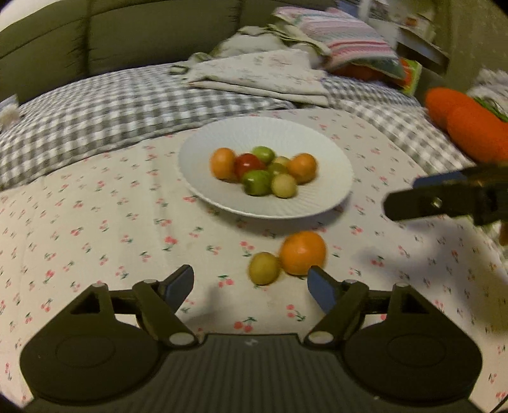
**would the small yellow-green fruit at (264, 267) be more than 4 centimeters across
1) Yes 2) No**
2

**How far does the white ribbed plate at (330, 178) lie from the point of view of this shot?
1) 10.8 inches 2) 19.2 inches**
1

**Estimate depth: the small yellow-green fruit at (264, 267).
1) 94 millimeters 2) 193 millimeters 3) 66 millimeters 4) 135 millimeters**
2

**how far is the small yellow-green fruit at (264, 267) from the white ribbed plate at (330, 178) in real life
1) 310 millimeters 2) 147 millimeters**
2

